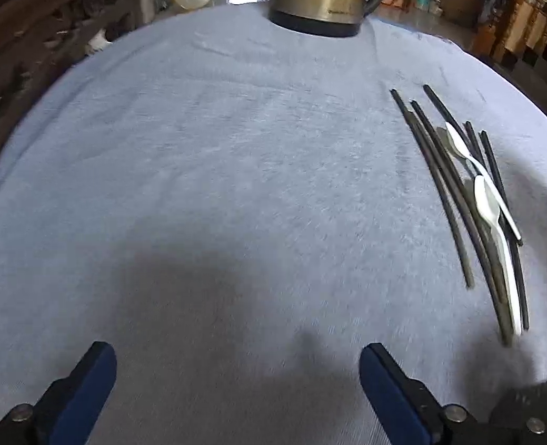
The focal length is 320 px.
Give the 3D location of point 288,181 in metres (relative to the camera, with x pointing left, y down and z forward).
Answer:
(-0.011, -0.029, 0.225)

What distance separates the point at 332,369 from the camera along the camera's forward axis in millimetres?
150

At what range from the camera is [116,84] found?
297 millimetres

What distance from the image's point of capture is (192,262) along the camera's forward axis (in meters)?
0.179

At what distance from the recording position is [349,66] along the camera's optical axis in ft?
1.179

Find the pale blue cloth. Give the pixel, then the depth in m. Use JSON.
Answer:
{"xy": [209, 190], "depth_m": 0.212}

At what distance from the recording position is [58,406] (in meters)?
0.058

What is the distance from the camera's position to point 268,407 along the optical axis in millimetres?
135

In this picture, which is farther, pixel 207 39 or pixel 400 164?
pixel 207 39

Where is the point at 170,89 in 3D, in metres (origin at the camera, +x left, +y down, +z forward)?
(0.098, -0.135, 0.291)

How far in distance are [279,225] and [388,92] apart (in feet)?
0.783

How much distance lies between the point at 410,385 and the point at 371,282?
0.342ft

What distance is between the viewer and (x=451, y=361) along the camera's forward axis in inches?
6.16

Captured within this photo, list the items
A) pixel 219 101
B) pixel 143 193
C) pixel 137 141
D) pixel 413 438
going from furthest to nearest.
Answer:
pixel 219 101
pixel 137 141
pixel 143 193
pixel 413 438

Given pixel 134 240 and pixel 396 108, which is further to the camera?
pixel 396 108

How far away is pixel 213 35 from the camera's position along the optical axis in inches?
15.35

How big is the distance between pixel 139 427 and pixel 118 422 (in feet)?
0.037

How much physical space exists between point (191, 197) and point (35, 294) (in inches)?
4.71
